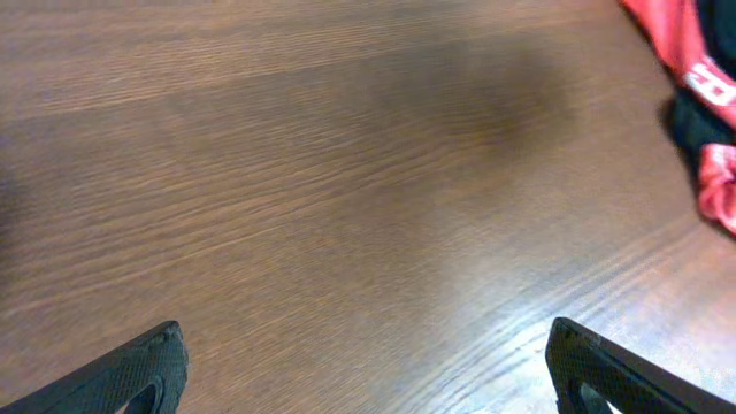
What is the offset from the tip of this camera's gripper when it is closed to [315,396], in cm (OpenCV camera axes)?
(-3.1, 7.9, 12.6)

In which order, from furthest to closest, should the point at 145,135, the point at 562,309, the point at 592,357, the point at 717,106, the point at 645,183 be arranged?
the point at 717,106
the point at 645,183
the point at 562,309
the point at 145,135
the point at 592,357

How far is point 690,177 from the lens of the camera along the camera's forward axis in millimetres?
424

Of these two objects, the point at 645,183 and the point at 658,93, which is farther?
the point at 658,93

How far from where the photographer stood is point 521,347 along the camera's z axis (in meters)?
0.283

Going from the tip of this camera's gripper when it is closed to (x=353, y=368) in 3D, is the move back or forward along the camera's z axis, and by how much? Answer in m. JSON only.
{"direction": "forward", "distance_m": 0.139}

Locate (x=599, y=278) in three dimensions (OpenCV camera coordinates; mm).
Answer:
(206, 64, 331)

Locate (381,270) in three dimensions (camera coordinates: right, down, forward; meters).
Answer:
(0.008, 0.043, 0.258)

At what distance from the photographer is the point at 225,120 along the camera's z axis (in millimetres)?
245

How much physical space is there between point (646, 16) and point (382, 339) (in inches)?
20.15

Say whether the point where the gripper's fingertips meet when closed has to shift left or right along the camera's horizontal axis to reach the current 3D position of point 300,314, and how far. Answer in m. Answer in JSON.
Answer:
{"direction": "left", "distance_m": 0.041}

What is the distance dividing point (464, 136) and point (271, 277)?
0.637 ft

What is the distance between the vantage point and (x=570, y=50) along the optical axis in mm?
404

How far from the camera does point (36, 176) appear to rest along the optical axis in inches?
7.85

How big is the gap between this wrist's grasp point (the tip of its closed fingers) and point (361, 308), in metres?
0.154

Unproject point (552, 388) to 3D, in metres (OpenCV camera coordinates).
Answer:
(0.140, 0.138, 0.283)

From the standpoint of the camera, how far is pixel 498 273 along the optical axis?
292mm

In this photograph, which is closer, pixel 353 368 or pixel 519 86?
pixel 353 368

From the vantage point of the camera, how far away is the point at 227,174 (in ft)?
0.777

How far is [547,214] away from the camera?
1.075ft

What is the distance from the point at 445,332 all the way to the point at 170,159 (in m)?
0.214

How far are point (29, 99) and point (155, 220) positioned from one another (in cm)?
9.6

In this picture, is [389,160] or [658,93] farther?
[658,93]

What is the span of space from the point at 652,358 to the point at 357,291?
28.5 centimetres

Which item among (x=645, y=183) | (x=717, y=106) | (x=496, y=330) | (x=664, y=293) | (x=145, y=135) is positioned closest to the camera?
(x=145, y=135)

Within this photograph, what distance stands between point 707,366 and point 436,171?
1.079ft

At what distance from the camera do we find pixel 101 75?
0.224 meters
